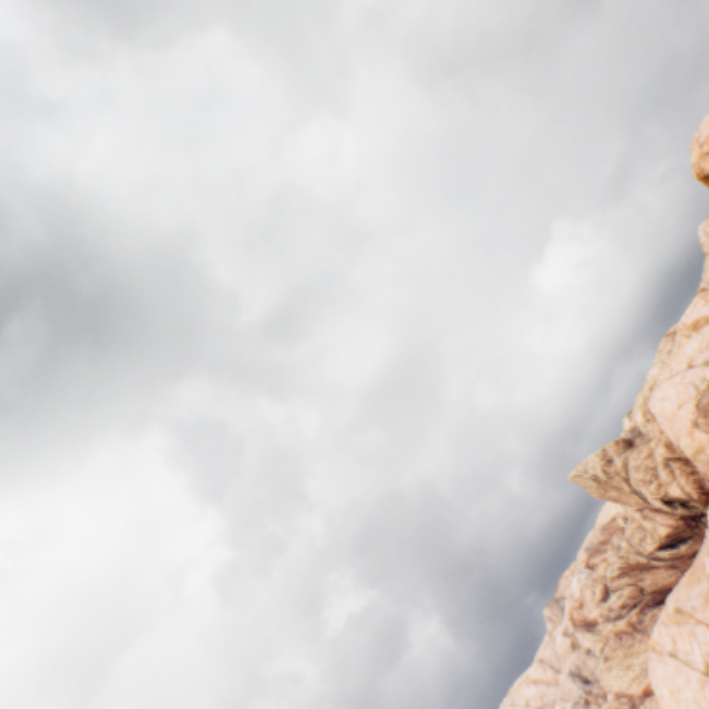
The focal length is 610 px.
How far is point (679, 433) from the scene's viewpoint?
50053mm

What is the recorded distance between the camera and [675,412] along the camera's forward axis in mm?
51831

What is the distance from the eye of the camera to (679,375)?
175 ft

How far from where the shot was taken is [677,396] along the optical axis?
52499 mm

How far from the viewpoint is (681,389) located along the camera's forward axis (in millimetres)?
52491
